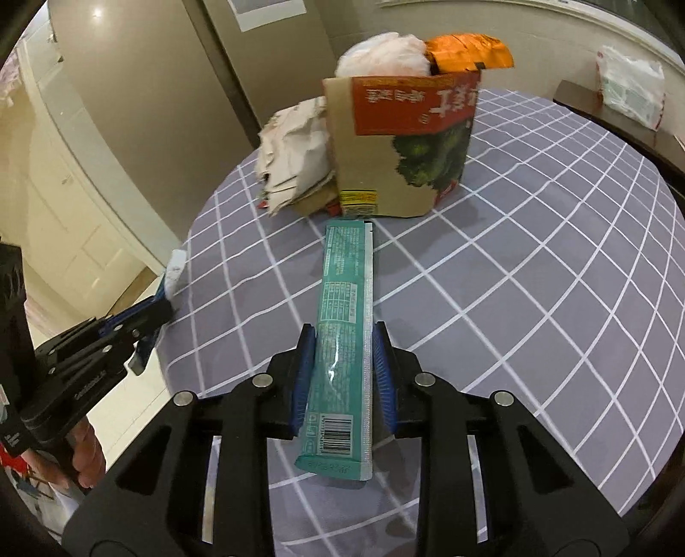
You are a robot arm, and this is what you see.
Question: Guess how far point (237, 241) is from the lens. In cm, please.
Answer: Around 22.0 centimeters.

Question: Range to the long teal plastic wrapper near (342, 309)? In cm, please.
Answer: Around 14.1 centimeters.

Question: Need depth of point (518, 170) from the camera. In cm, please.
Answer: Somewhere near 18.7 centimeters.

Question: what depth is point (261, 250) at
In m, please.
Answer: Roughly 0.204 meters.

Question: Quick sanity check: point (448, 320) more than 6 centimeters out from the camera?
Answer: yes

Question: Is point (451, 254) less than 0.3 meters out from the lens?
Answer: yes

